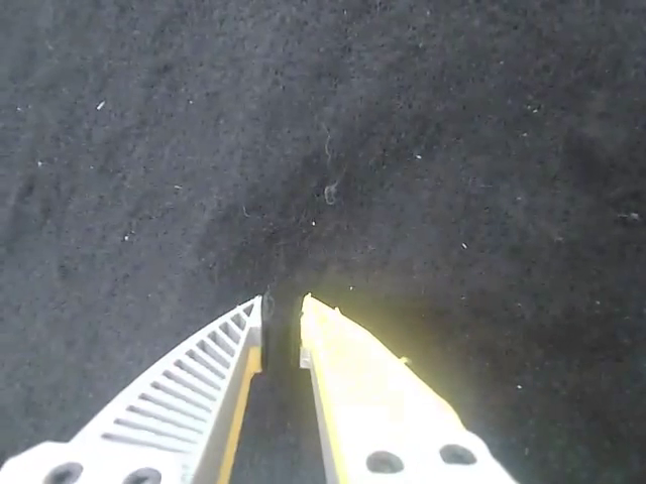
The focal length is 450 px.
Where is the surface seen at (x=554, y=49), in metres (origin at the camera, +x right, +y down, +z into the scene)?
(0.054, -0.045, 0.107)

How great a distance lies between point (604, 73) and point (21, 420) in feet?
0.551

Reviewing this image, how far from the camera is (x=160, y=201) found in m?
0.114

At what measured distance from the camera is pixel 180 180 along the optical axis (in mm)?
114

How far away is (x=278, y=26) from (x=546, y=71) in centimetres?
6.5

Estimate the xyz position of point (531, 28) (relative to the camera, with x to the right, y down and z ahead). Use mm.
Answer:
(49, -50, 108)

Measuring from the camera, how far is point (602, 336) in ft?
0.346

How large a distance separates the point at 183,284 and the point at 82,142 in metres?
0.044

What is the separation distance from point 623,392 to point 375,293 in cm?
6.1

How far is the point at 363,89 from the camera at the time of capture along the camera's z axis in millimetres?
111

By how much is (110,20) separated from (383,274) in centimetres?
9.4

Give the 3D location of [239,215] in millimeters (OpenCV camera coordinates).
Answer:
(-21, -6, 113)

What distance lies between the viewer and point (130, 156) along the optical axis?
0.377 ft

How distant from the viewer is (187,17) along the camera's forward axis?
0.375 ft

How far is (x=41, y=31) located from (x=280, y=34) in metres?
0.062

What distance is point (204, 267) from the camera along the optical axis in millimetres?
113

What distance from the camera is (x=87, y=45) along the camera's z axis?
116mm

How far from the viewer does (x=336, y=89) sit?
0.111 metres
